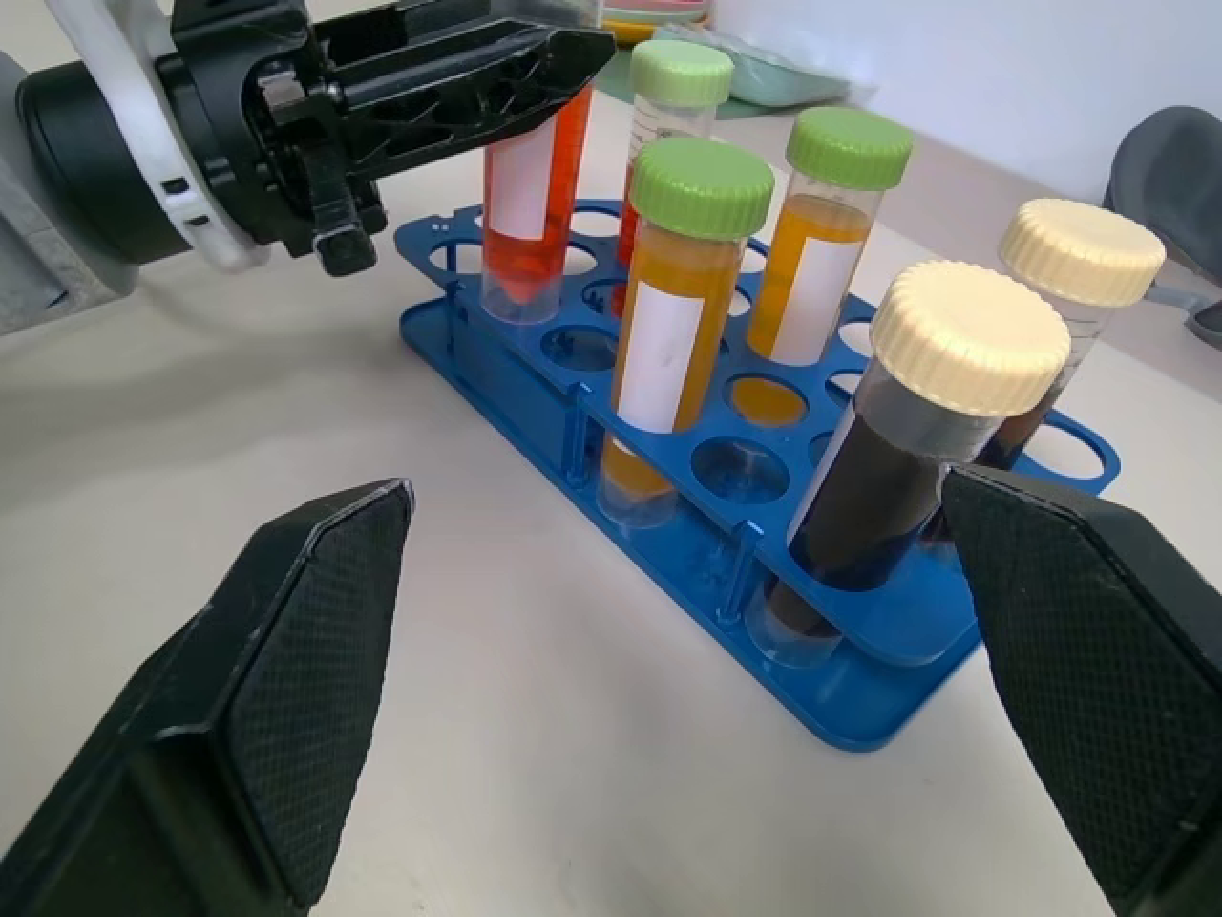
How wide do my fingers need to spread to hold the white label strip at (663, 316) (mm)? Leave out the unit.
17
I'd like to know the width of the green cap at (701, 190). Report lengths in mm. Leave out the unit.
33
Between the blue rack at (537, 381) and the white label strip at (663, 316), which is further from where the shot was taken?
blue rack
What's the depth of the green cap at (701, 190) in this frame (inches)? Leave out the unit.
6.8
